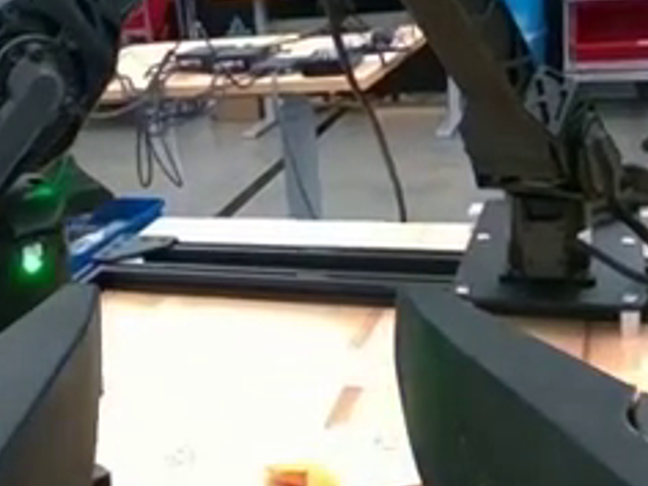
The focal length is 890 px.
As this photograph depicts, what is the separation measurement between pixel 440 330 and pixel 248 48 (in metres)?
2.32

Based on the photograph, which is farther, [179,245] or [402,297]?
[179,245]

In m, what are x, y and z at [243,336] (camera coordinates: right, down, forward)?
(-0.063, 0.069, 0.670)

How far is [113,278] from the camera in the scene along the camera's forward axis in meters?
0.77

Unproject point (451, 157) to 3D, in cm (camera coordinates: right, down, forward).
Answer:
(49.8, -35.1, 372.3)

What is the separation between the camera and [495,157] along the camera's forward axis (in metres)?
0.62

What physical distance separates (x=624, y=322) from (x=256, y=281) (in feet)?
0.89

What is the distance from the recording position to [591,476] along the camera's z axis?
7.0cm

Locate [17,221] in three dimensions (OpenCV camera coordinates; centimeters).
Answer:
(-10.2, -0.7, 28.5)

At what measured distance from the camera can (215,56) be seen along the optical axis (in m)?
2.31

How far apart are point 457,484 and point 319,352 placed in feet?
1.80

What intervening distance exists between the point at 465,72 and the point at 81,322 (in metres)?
0.50

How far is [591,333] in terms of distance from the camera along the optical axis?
2.107 feet

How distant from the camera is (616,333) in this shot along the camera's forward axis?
641 mm

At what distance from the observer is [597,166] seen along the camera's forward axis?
0.64m

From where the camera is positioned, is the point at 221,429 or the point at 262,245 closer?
the point at 221,429

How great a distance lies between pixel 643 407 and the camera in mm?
77

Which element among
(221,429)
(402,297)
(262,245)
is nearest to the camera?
(402,297)

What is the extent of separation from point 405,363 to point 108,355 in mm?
580

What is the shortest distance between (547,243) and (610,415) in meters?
0.59

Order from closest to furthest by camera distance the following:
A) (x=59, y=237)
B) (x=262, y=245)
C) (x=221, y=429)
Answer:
1. (x=59, y=237)
2. (x=221, y=429)
3. (x=262, y=245)

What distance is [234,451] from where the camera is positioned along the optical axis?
53.1 centimetres
